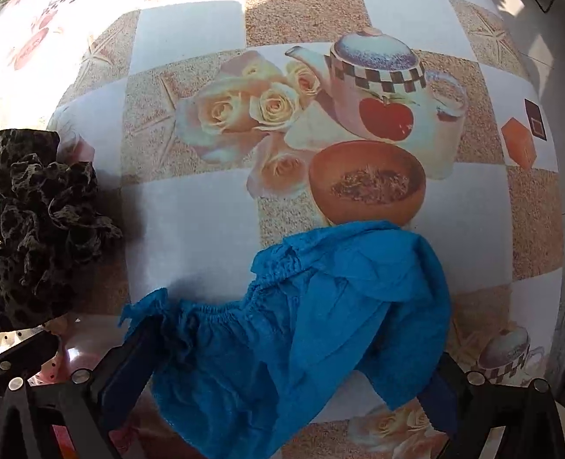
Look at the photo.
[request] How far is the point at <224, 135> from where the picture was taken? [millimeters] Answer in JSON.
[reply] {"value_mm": 109}
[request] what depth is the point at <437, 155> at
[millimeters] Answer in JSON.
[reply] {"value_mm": 106}
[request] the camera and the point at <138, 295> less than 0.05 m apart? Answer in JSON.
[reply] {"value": false}
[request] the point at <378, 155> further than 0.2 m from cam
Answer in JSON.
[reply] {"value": false}
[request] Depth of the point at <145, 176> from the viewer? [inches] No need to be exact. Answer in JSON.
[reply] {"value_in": 4}
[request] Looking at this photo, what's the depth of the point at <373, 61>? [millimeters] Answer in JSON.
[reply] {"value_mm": 106}
